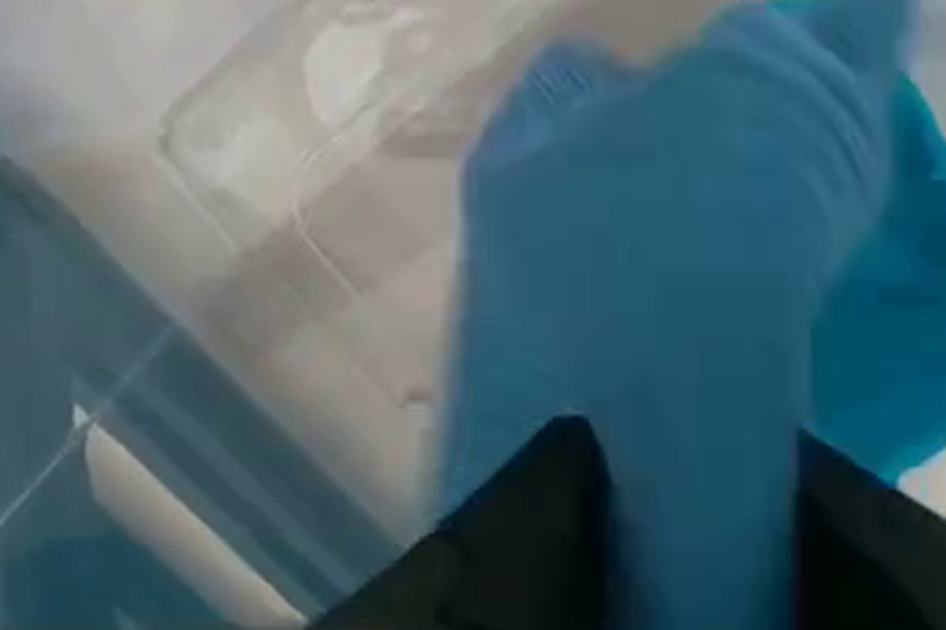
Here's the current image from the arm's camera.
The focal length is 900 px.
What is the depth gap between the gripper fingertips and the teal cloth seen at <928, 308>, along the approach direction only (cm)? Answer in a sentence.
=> Ignoring sideways offset, the teal cloth seen at <928, 308> is ahead of the fingertips along the tool axis by 8.2 centimeters.
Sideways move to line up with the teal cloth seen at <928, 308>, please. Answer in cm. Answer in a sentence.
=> Lining my fingers up with the teal cloth seen at <928, 308> takes a sideways move of 6.5 centimeters to the right.
